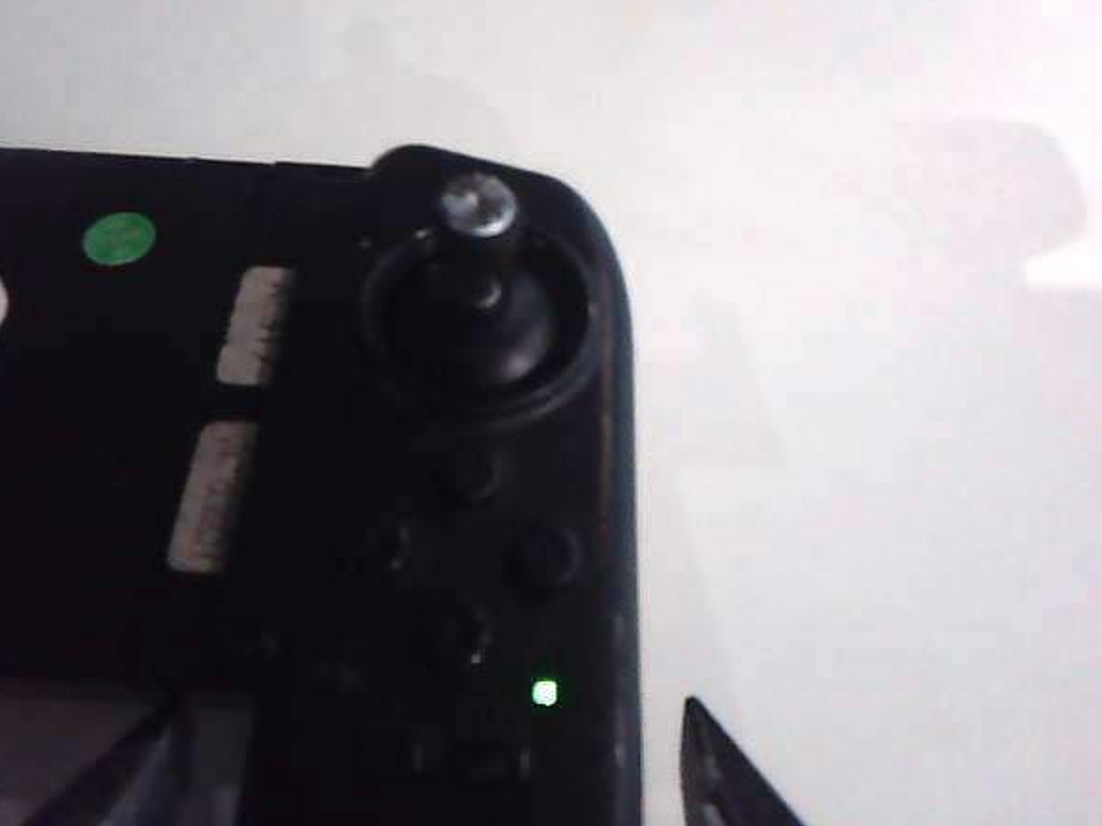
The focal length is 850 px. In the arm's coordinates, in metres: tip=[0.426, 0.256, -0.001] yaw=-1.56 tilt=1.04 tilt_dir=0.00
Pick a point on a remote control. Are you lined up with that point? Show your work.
Remote control: at (278, 432)
Spot straight below the gripper: (432, 707)
Gap right in the picture ~ -0.019 m
Gap up in the picture ~ 0.028 m
Picture right, in the arm's axes = (cos(yaw), sin(yaw)) = (cos(-1.56), sin(-1.56)) = (0.011, -1.000)
Picture up, in the arm's axes = (-sin(yaw), cos(yaw)) = (1.000, 0.011)
Move = gap right * picture right + gap up * picture up = -0.019 * (0.011, -1.000) + 0.028 * (1.000, 0.011) = (0.028, 0.019) m
Goal = tip + move = (0.426, 0.256) + (0.028, 0.019) = (0.454, 0.275) m
Distance to move = sqrt(0.028**2 + 0.019**2) = 0.034 m
Lined up (within 0.02 m)? 0.034 >= 0.02, so no
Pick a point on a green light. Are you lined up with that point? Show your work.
Green light: at (545, 691)
Spot straight below the gripper: (432, 707)
Gap right in the picture ~ 0.012 m
Gap up in the picture ~ 0.000 m
Picture right, in the arm's axes = (cos(yaw), sin(yaw)) = (cos(-1.56), sin(-1.56)) = (0.011, -1.000)
Picture up, in the arm's axes = (-sin(yaw), cos(yaw)) = (1.000, 0.011)
Move = gap right * picture right + gap up * picture up = 0.012 * (0.011, -1.000) + 0.000 * (1.000, 0.011) = (0.000, -0.012) m
Goal = tip + move = (0.426, 0.256) + (0.000, -0.012) = (0.426, 0.244) m
Distance to move = sqrt(0.000**2 + (-0.012)**2) = 0.012 m
Lined up (within 0.02 m)? 0.012 < 0.02, so yes
